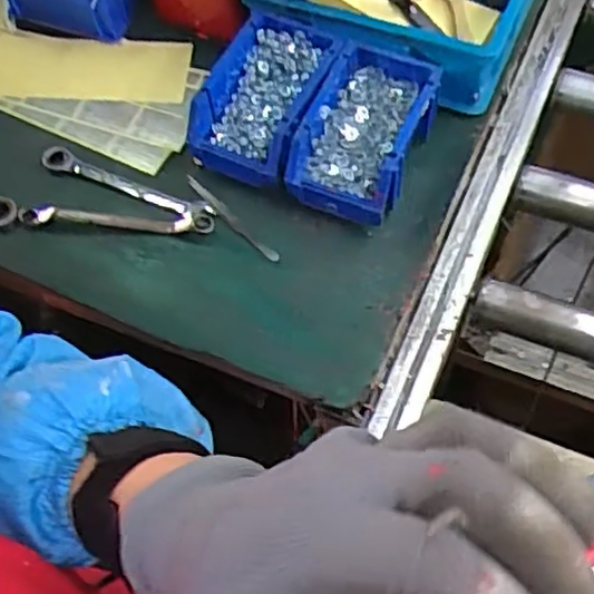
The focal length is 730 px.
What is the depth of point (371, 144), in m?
0.67
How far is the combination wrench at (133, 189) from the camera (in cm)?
73.0
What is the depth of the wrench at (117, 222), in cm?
71.1
